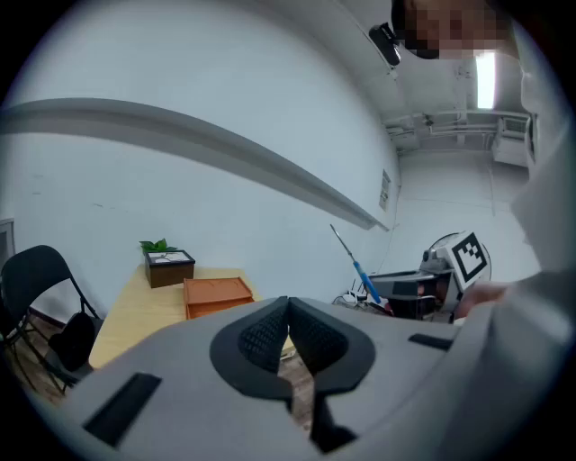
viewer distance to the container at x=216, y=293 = 45 centimetres
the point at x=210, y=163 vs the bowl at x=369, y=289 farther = bowl not found
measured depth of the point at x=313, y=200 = 116 centimetres
